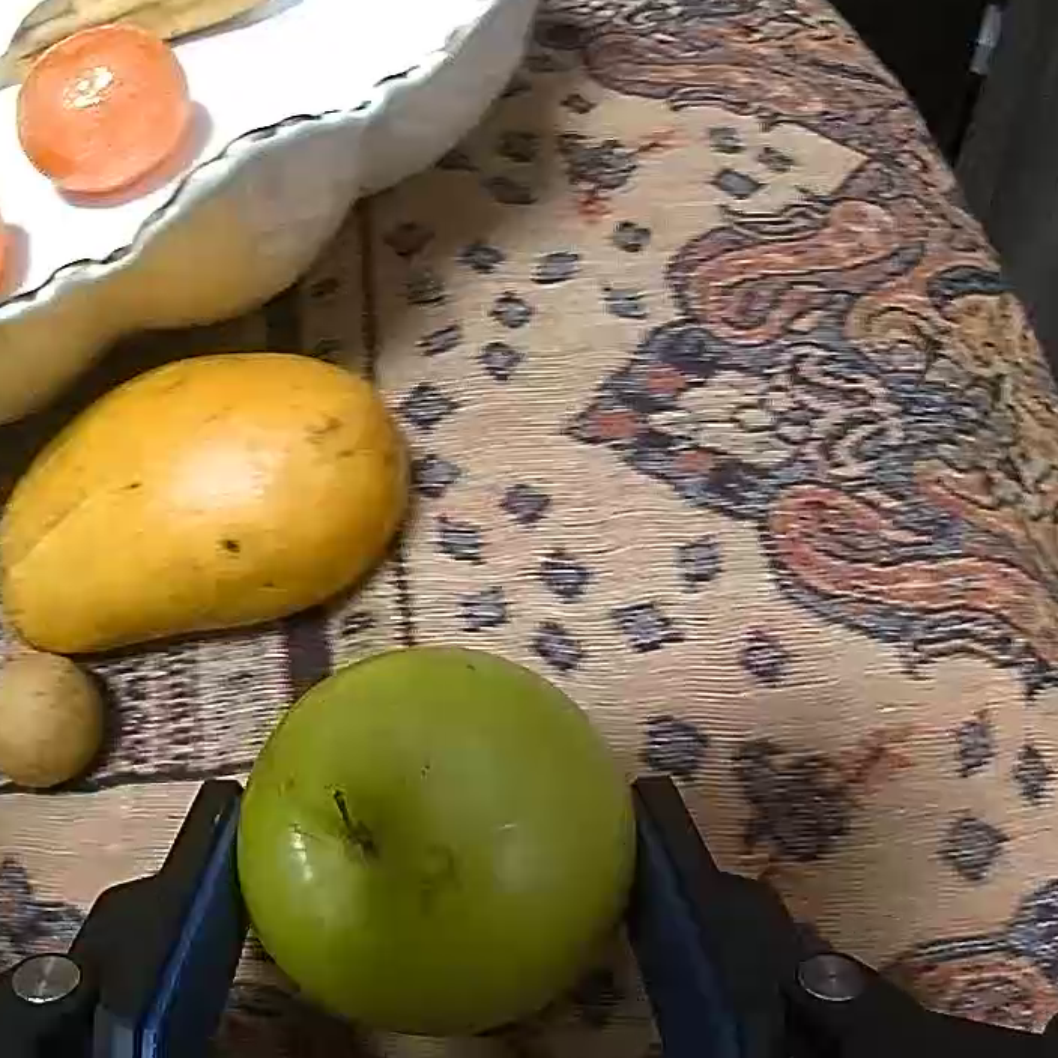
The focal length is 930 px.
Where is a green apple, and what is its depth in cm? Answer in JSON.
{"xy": [433, 834], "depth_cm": 9.2}
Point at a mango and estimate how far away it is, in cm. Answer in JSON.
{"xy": [215, 489], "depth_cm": 13.8}
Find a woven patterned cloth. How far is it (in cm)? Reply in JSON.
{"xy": [701, 346], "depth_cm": 17.5}
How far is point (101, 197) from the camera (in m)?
0.216
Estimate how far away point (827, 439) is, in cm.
16.3
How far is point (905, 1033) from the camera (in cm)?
6.5
